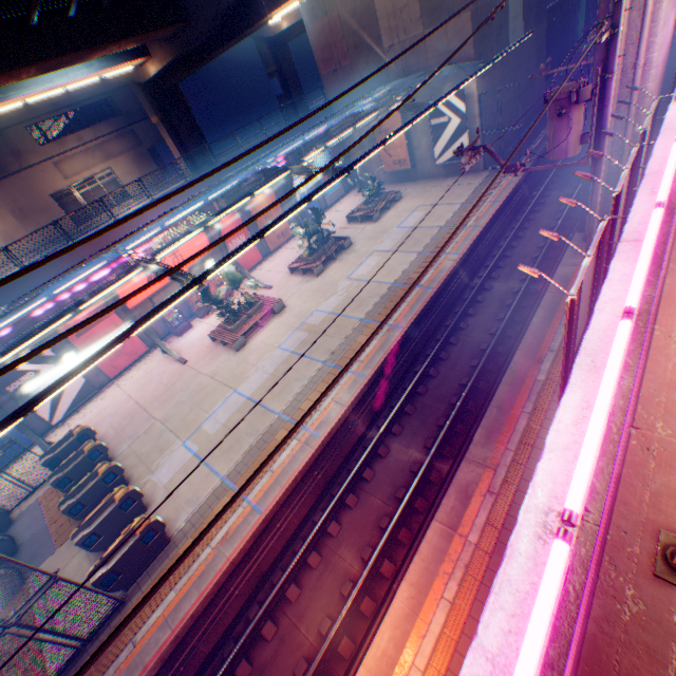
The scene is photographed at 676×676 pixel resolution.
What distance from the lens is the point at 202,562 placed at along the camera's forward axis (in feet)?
33.4

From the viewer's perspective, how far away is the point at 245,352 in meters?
17.8

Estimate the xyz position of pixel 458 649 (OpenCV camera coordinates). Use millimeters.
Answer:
(2489, 6403, 6957)

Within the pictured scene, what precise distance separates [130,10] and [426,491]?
25.9 m

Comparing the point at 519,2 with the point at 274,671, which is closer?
the point at 274,671

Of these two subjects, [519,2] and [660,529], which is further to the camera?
[519,2]

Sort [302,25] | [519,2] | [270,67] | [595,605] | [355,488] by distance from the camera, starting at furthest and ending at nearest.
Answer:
[270,67] > [302,25] > [519,2] > [355,488] > [595,605]

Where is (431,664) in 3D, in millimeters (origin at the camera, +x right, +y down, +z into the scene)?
(1913, 6691, 6918)

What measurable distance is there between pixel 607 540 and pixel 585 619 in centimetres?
45

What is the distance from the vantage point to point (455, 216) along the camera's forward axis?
835 inches

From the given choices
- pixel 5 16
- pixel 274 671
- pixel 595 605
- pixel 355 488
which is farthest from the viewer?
pixel 5 16

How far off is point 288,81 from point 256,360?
33.2 meters

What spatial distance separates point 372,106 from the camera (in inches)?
1041

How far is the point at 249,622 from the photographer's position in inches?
381

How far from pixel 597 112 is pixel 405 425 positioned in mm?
10717

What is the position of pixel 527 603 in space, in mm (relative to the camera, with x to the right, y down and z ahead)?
(1388, 1945, 2475)

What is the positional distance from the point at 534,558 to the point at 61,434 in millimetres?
22637

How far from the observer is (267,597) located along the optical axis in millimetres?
10016

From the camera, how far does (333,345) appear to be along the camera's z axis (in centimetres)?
1571

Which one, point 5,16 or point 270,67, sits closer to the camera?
point 5,16

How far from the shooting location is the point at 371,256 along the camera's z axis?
69.0 feet

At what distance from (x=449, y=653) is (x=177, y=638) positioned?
280 inches

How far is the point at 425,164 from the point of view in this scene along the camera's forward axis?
27.0 m
